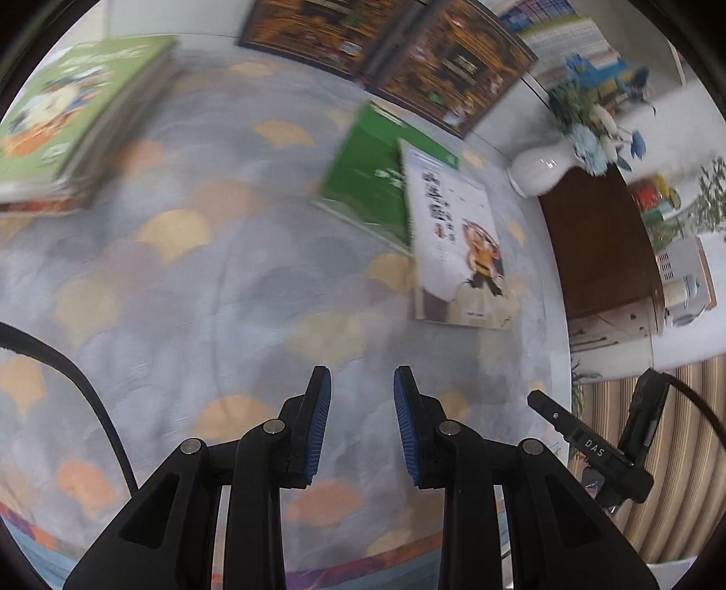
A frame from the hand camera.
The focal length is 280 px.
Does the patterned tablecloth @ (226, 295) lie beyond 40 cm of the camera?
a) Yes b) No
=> b
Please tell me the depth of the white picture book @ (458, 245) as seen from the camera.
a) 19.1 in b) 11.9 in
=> b
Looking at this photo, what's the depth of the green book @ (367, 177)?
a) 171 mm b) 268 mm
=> b
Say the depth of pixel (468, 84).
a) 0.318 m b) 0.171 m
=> a
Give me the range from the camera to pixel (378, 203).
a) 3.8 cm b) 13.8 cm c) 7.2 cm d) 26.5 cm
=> d
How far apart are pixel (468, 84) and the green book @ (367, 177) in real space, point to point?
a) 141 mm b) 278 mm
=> b
